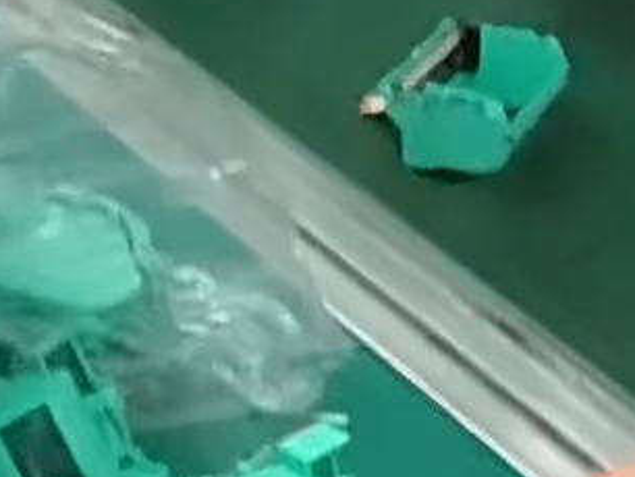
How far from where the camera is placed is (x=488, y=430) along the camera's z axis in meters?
0.550

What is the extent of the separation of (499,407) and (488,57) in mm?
187

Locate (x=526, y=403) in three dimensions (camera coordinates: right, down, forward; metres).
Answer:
(0.075, 0.060, 0.563)

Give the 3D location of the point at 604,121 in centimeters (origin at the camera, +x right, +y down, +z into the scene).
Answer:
(13.8, -5.6, 74.6)

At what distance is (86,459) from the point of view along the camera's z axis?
1.644 ft

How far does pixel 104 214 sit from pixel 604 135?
0.314 meters

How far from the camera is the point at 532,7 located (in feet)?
2.594

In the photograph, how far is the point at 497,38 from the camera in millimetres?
679

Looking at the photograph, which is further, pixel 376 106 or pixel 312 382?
pixel 376 106

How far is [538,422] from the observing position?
558 millimetres

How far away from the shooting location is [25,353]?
19.85 inches

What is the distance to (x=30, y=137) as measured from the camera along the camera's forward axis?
1.662ft

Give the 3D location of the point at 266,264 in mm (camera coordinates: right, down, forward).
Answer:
(-17, 9, 543)

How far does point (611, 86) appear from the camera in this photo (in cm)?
75.3

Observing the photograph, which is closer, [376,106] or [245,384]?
[245,384]

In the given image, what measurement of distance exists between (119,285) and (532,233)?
218mm

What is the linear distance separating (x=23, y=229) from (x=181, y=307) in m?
0.064

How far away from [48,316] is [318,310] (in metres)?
0.097

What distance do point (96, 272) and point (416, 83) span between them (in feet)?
0.622

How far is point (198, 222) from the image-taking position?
534 mm
